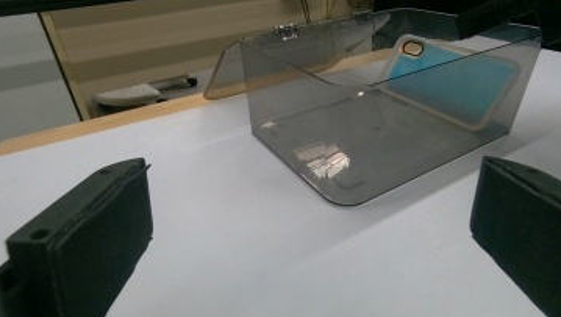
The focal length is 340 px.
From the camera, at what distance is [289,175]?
11.69 inches

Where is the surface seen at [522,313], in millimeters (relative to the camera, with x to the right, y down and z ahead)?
(128, 82, 183)

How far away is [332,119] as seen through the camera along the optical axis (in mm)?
221

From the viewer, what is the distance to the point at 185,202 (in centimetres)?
27.4

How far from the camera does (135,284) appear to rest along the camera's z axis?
20.9 centimetres

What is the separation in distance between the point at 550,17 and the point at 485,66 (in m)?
0.067

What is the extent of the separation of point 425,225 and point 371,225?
38 millimetres

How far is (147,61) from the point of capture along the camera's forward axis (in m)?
1.337

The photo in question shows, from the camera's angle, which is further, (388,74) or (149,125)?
(388,74)

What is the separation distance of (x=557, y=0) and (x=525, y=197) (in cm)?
26.9

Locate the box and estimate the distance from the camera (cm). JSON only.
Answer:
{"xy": [378, 142], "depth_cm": 23.6}

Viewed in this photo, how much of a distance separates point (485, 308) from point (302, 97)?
0.548 feet

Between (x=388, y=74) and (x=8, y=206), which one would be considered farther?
(x=388, y=74)

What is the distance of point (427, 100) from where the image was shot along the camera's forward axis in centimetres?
24.1

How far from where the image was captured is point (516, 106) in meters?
0.319

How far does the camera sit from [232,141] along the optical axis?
35.3 centimetres

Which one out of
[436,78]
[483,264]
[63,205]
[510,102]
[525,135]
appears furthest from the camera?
[525,135]

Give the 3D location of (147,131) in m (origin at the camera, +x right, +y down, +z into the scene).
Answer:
(-0.151, -0.030, 0.381)
